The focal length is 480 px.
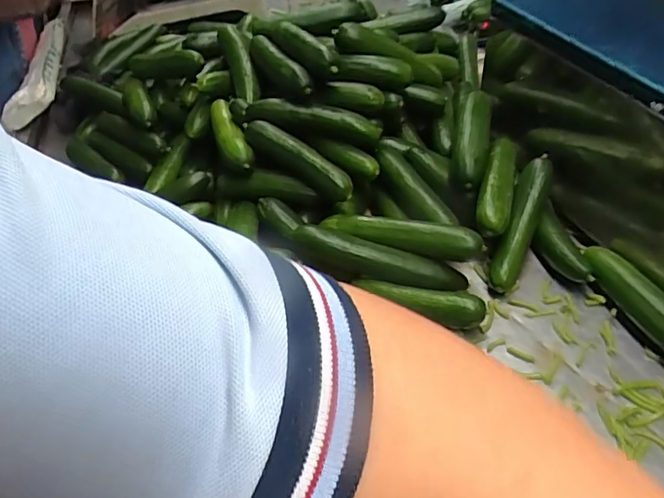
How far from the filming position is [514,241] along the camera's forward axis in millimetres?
438

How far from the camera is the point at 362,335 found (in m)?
0.125

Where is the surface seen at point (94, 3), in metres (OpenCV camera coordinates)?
(-0.489, -0.505, 0.995)

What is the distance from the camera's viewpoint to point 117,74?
2.277 feet

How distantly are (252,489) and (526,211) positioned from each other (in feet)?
1.335

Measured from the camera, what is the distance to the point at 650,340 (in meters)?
0.387

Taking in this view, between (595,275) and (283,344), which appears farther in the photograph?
(595,275)

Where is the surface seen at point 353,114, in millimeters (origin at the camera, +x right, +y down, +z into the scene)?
(21, -133, 479)

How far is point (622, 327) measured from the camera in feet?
1.320

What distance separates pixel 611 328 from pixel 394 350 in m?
0.349

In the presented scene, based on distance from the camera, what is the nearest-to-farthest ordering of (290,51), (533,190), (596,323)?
1. (596,323)
2. (533,190)
3. (290,51)

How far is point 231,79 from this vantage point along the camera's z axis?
0.562 meters

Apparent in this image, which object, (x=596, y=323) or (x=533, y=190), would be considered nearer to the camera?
(x=596, y=323)

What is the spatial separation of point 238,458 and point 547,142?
0.459m

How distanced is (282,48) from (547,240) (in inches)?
13.34

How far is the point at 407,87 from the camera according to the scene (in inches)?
20.12

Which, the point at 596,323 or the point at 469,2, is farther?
the point at 469,2

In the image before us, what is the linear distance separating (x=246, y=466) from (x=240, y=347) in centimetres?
2.5

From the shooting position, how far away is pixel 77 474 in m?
0.101

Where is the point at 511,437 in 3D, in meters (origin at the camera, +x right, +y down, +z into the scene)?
(0.043, 0.045, 0.116)

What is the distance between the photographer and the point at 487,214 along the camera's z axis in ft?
1.393

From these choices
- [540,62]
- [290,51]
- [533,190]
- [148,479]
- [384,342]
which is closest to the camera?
[148,479]

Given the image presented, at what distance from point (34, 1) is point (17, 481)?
778 millimetres
